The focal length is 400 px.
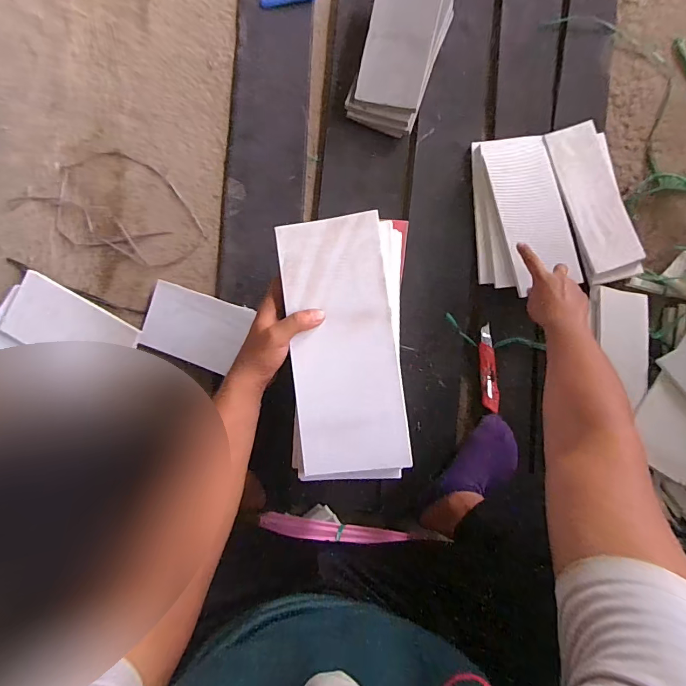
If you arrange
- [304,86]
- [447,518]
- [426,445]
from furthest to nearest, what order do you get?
[304,86] > [426,445] > [447,518]

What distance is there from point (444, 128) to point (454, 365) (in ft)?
1.59

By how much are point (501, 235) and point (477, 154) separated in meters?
0.17

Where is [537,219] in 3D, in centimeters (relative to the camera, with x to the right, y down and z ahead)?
(36.0, -22.8, 74.0)

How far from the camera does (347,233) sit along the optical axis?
458 mm

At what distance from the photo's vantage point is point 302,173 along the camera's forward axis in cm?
83.3

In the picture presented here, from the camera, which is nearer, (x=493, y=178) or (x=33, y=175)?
(x=493, y=178)

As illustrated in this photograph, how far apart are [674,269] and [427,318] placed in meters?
0.46

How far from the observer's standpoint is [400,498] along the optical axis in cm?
74.7

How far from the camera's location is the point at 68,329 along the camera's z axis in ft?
2.60

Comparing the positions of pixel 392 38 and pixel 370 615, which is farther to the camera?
pixel 392 38

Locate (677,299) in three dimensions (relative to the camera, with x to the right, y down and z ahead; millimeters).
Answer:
(604, -79, 725)

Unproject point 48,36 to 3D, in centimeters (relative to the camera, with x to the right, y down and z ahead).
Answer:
(-63.4, -66.0, 86.3)

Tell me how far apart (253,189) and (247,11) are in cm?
37.5

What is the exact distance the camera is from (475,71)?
2.651 ft

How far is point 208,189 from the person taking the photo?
844 mm

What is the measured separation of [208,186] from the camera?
844 millimetres

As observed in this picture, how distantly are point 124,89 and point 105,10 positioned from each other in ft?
0.59

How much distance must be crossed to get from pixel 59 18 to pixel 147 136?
338mm

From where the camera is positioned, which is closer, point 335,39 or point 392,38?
point 392,38

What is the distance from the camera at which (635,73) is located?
2.573 ft

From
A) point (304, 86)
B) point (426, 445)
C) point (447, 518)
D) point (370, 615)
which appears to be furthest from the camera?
point (304, 86)

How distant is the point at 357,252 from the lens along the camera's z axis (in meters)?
0.46
